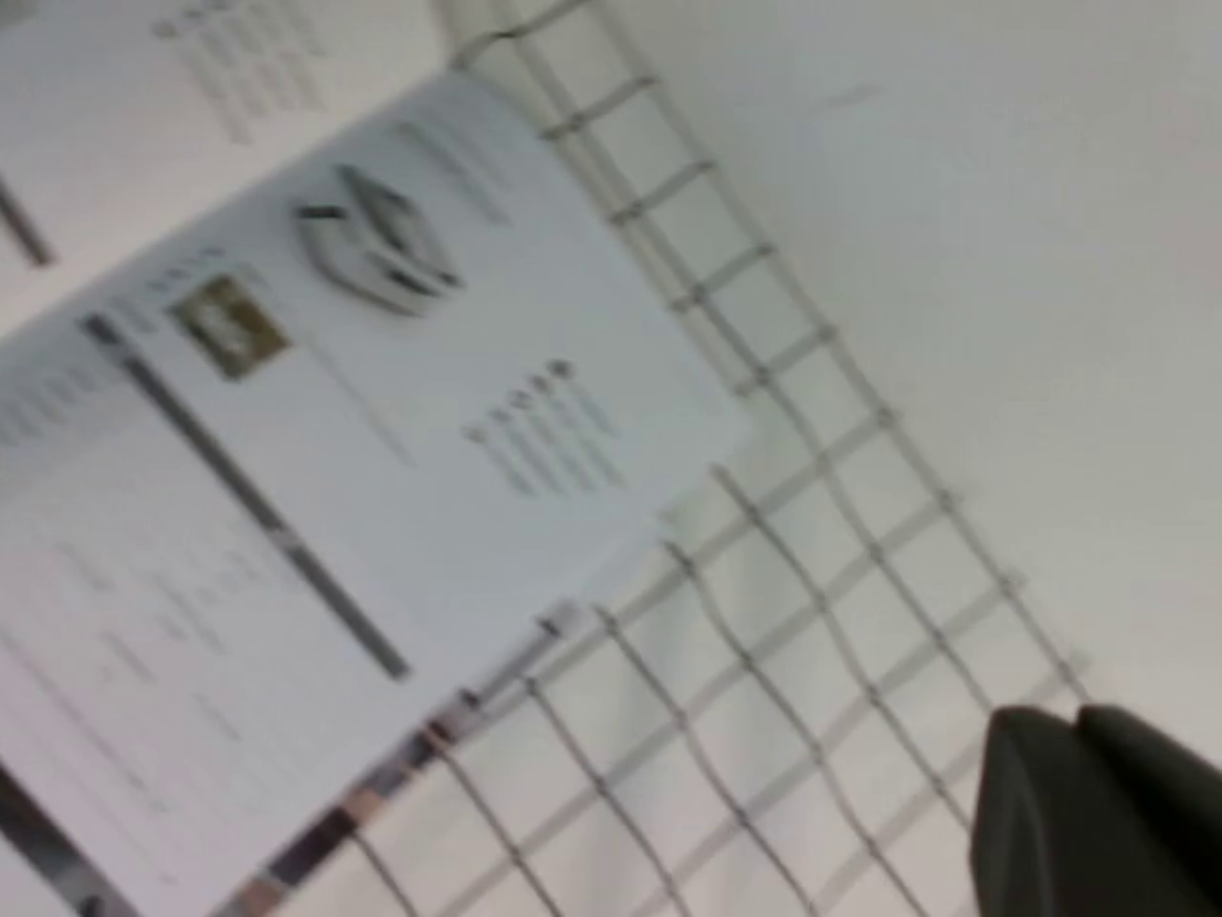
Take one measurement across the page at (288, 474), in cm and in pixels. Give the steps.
Physical span ≈ 19.7 cm
Edge pixels: (119, 274), (467, 685)
Span in the image = sqrt((467 - 119)^2 + (685 - 274)^2) = 539 px
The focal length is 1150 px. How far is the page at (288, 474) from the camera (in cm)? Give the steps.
Distance from the camera = focal length * physical span / span in the image = 1150 * 19.7 / 539 = 42.0 cm
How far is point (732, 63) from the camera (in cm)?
50.7
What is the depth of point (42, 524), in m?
0.399
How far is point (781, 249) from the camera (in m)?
0.509
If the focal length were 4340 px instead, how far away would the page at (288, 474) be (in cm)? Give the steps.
Distance from the camera = focal length * physical span / span in the image = 4340 * 19.7 / 539 = 158.6 cm
